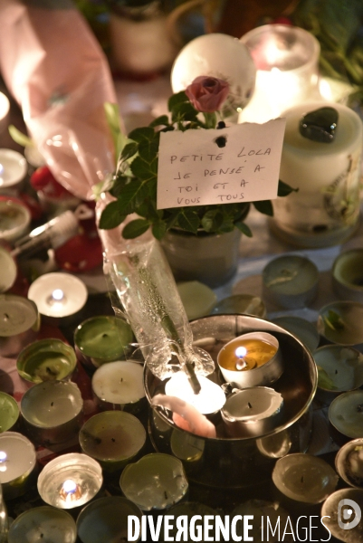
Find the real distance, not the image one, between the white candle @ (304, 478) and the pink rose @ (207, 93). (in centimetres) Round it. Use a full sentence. The direct distance between the white candle @ (304, 478) and the pink rose @ (207, 93) works out to 24 cm.
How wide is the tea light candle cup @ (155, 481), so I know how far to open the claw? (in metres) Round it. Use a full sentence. From the image, the width of the tea light candle cup @ (155, 481) is estimated at 0.04 m.
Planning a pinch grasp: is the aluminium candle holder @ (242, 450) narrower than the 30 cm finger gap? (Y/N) Y.
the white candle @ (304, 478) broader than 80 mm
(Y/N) N.
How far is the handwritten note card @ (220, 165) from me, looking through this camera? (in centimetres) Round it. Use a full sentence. The z-distance from the camera to the handwritten note card @ (220, 165) is 61 cm.
